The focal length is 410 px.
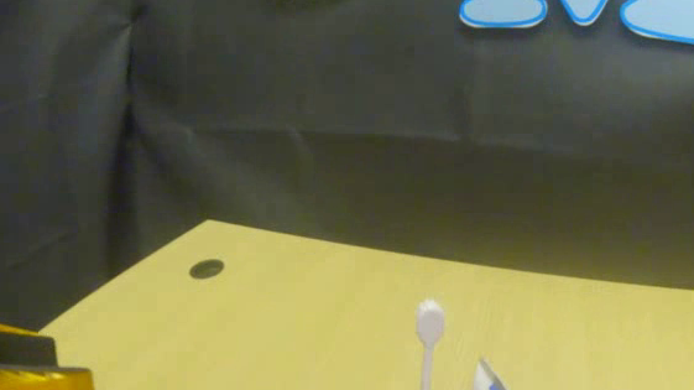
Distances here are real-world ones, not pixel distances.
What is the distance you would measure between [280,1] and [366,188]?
409 mm

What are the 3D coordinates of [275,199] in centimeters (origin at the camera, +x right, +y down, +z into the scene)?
(-13.6, 0.6, 76.6)

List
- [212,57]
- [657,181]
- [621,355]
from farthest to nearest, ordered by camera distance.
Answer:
[212,57]
[657,181]
[621,355]

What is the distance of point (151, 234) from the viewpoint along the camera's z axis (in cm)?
91.2

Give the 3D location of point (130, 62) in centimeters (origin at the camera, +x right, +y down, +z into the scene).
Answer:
(-54.0, -37.8, 83.9)

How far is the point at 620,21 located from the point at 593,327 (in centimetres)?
39.2

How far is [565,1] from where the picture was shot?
1.264 ft

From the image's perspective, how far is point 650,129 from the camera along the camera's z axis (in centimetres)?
36.3

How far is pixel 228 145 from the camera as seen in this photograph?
0.799 m

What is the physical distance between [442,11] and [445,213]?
31.9cm

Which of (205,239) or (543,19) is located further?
(205,239)

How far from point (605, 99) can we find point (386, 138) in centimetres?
30.5

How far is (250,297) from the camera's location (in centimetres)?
46.3

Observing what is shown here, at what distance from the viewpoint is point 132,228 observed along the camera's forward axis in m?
0.906

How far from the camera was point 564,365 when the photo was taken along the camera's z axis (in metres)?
0.288

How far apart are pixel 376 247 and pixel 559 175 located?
0.316 m

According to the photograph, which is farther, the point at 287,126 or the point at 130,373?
the point at 287,126

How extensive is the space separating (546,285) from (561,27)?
35.8 centimetres

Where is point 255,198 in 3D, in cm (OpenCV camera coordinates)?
(-18.2, 0.3, 79.8)

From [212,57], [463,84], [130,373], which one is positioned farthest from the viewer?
[212,57]

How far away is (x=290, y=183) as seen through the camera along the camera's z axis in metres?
0.731

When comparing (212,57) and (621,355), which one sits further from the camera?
(212,57)

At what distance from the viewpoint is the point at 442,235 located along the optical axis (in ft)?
1.875
